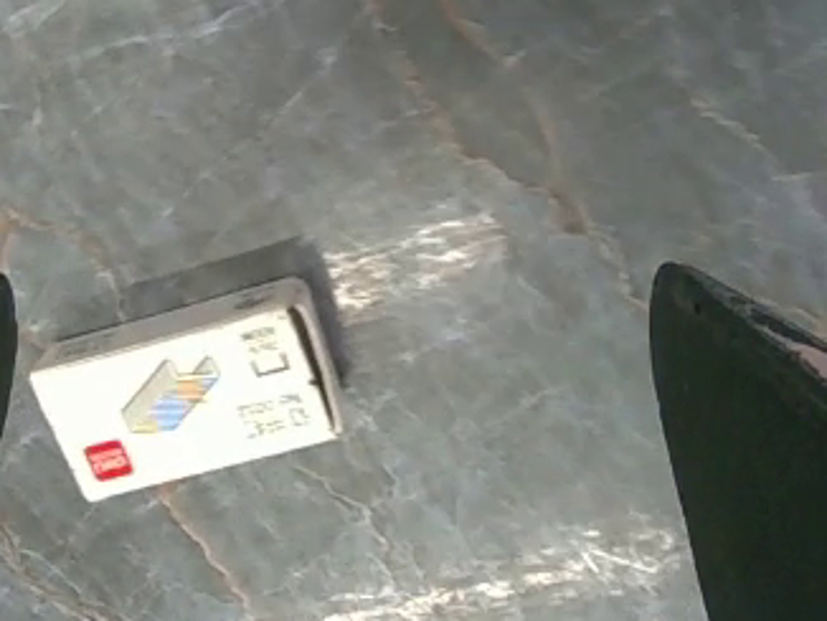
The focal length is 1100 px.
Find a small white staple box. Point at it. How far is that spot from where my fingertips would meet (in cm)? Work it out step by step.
Where the fingertips would meet: at (327, 297), depth ≈ 14.9 cm
Small white staple box: at (186, 391), depth ≈ 21.4 cm
Forward = object depth - fingertip depth = 21.4 - 14.9 = 6.5 cm
Right of the fingertips ≈ -2.8 cm
Down from the fingertips ≈ 2.6 cm
Distance = sqrt(forward^2 + right^2 + down^2) = sqrt(6.5^2 + (-2.8)^2 + 2.6^2) = 7.5 cm
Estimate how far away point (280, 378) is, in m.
0.21
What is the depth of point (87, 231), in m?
0.22
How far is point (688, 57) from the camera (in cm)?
20.3
